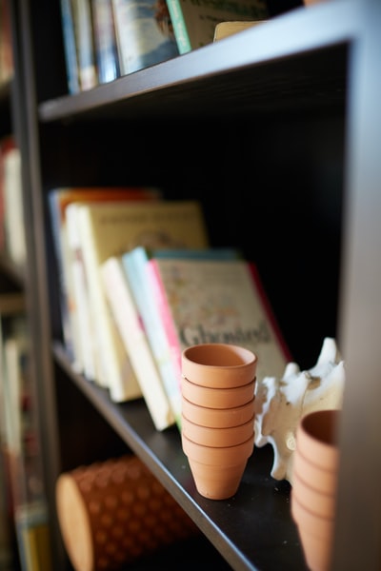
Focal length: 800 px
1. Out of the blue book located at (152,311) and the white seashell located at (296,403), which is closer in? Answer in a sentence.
Out of the blue book located at (152,311) and the white seashell located at (296,403), closest to the camera is the white seashell.
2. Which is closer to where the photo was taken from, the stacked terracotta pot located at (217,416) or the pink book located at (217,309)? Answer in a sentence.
Between the pink book located at (217,309) and the stacked terracotta pot located at (217,416), the nearer to the camera turns out to be the stacked terracotta pot.
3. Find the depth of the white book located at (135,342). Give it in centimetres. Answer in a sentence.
Looking through the camera, the white book located at (135,342) is about 80.6 cm away.
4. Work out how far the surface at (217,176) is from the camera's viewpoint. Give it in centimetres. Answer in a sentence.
Along the camera's viewing axis, the surface at (217,176) is 107.5 cm out.
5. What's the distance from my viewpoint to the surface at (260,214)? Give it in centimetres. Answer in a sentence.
The camera depth at the surface at (260,214) is 100.3 cm.
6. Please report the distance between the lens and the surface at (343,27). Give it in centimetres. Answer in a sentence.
The distance from the camera to the surface at (343,27) comes out to 48.6 cm.
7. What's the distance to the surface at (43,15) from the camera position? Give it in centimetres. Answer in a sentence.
The picture puts the surface at (43,15) at a depth of 95.6 cm.
